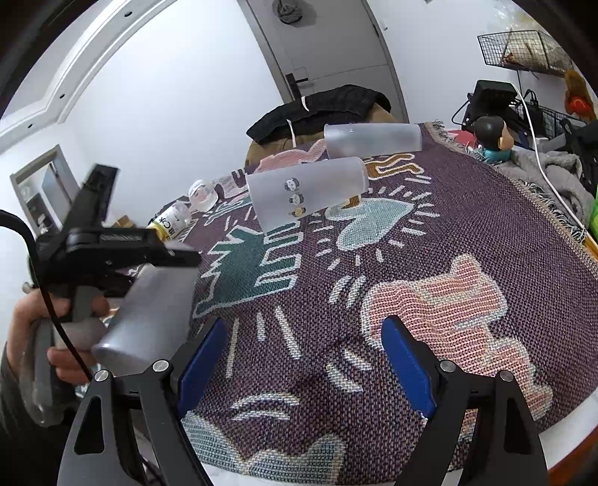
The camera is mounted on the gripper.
Question: What depth does the camera see point <401, 242> at?
Answer: 8 inches

Question: what depth is point <331, 174> at
Answer: 11 inches

Question: Let me know the depth of point <397, 298>.
Answer: 6 inches

Question: Would you say point <322, 384> lies more than 2.3 inches from where the camera is?
Answer: yep

